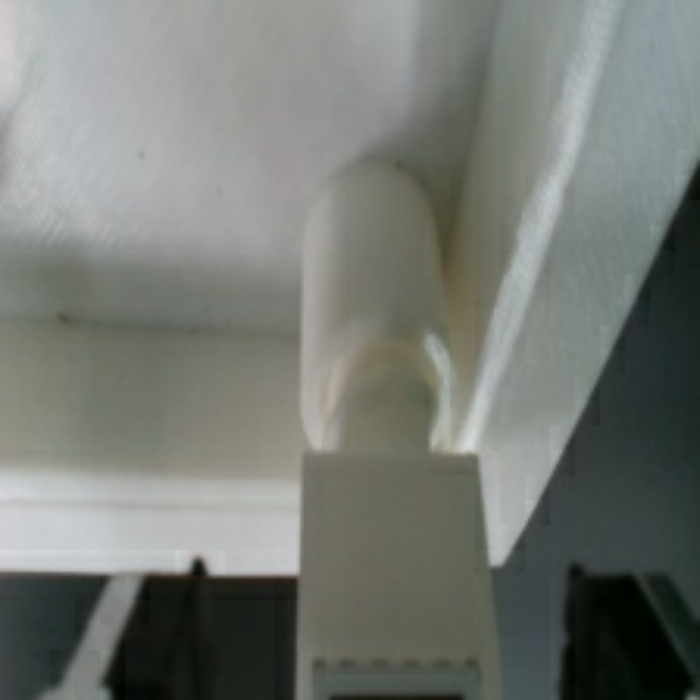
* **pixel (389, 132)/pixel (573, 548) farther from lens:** pixel (573, 548)
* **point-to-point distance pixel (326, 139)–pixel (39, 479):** 3 inches
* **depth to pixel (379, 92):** 4 inches
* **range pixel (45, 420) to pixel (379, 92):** 3 inches
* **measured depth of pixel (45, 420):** 5 inches
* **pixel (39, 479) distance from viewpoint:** 4 inches
